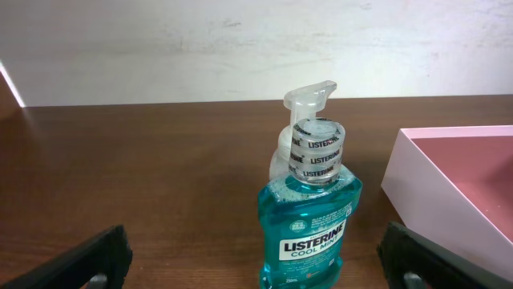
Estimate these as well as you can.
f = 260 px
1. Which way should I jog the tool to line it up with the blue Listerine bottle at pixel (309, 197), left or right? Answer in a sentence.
With the gripper as reference, the blue Listerine bottle at pixel (309, 197) sits to the right.
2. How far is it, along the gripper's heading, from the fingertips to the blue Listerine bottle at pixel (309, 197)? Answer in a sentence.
Moving straight along its axis, the tool tip reaches the level of the blue Listerine bottle at pixel (309, 197) after 6 centimetres.
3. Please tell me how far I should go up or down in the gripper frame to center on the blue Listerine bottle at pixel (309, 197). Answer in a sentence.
In the gripper frame, the vertical correction needed to align with the blue Listerine bottle at pixel (309, 197) is 3 centimetres down.
